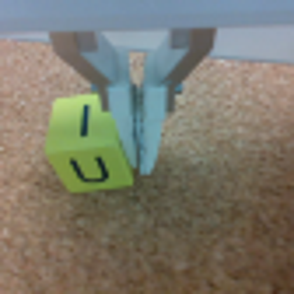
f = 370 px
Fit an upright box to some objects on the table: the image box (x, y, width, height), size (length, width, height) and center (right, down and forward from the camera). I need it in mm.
- yellow-green letter cube: [46, 94, 87, 98], [34, 30, 42], [-26, 0, 180] mm

